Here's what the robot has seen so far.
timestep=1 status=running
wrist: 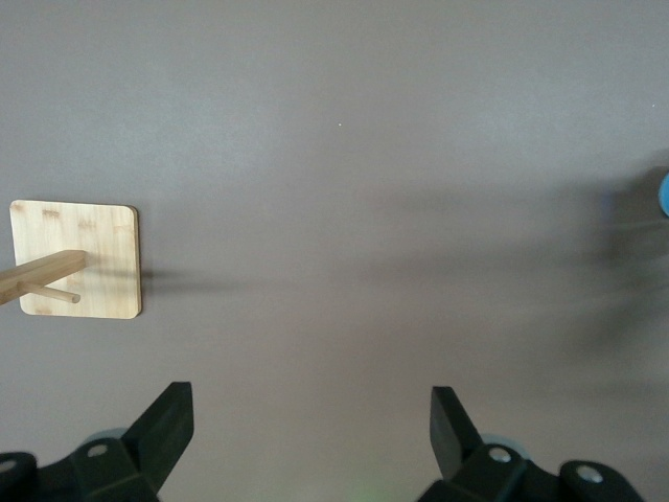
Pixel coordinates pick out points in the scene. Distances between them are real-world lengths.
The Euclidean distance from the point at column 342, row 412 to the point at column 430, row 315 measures 20.5 centimetres.
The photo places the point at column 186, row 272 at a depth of 57.3 centimetres.
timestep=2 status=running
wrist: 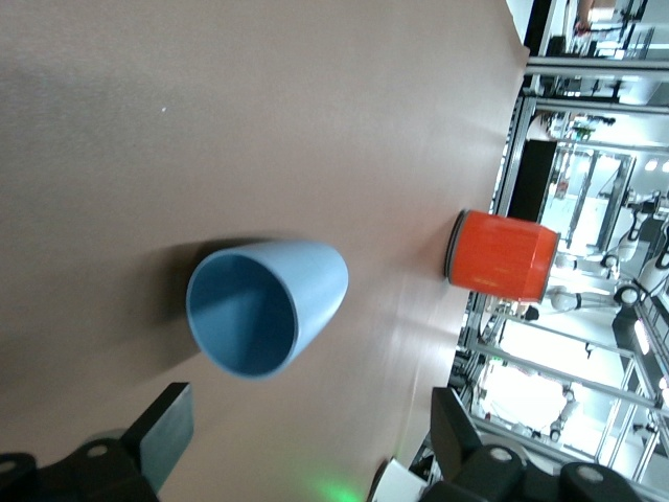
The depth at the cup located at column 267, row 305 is 28.4 centimetres.
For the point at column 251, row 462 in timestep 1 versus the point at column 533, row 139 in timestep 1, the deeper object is the point at column 251, row 462 in timestep 1.
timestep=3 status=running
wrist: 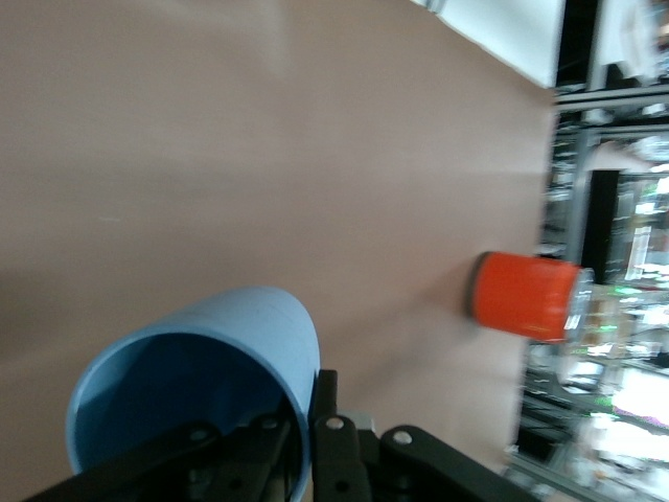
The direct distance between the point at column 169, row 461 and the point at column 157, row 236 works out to 29.5 centimetres.
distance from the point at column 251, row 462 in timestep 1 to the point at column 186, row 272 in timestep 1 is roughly 32.3 centimetres
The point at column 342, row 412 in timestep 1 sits 63.0 centimetres from the camera.
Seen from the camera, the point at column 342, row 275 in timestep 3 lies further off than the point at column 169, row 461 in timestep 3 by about 46.4 centimetres.
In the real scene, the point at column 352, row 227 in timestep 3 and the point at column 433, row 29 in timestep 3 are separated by 36.2 centimetres, point to point.
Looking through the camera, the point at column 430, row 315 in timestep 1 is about 60.3 centimetres away.
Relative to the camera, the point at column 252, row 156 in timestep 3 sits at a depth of 42.5 centimetres.
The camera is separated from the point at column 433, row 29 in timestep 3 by 65.1 centimetres.
